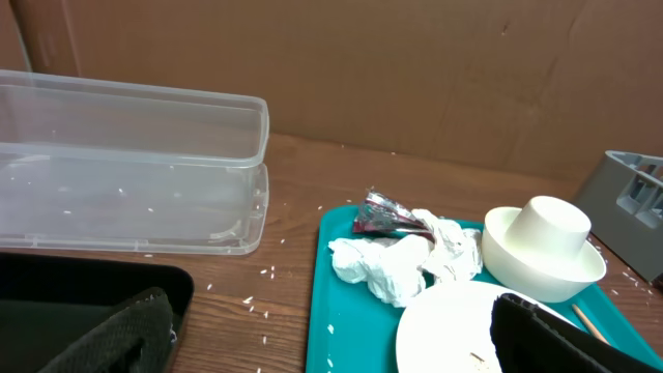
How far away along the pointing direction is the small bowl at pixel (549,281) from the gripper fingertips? 17.2 centimeters
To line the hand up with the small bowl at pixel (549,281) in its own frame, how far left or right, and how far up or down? Right: 20.4 centimeters and down: 14.4 centimeters
